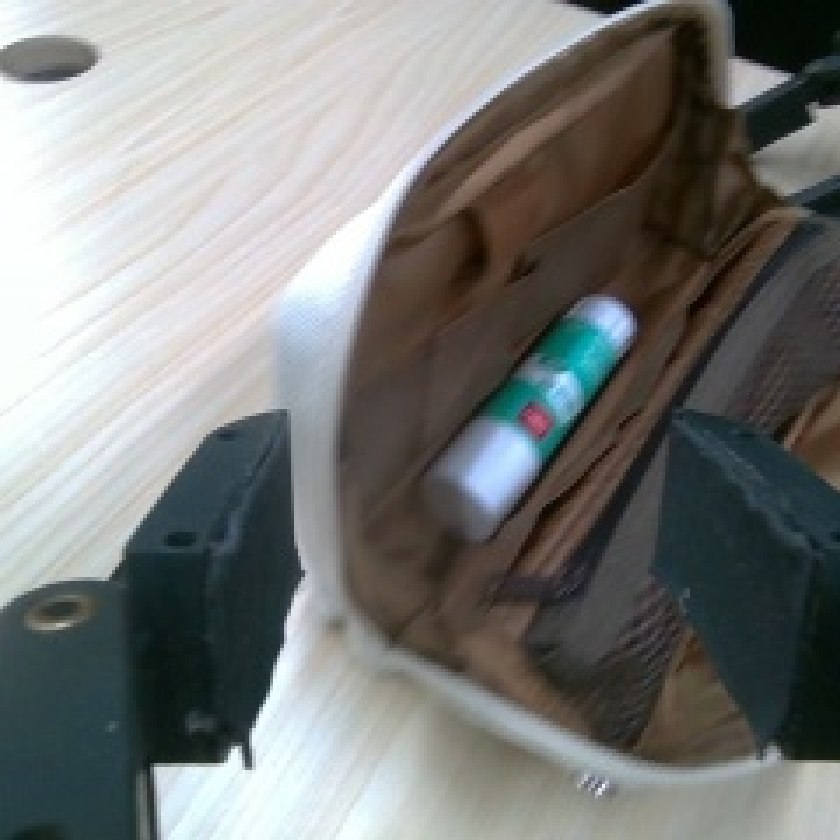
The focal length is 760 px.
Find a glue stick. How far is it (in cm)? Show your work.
Location: (481, 477)
Opposite edges: (501, 389), (562, 437)
Size in the image = √((562 - 501)² + (437 - 389)²) = 78 px
Physical size ≈ 2.3 cm
Distance from the camera = focal length · physical size / size in the image = 760 · 2.3 / 78 = 22.4 cm
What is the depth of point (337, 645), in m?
0.204
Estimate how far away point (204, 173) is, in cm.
33.1
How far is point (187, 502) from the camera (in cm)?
8.2
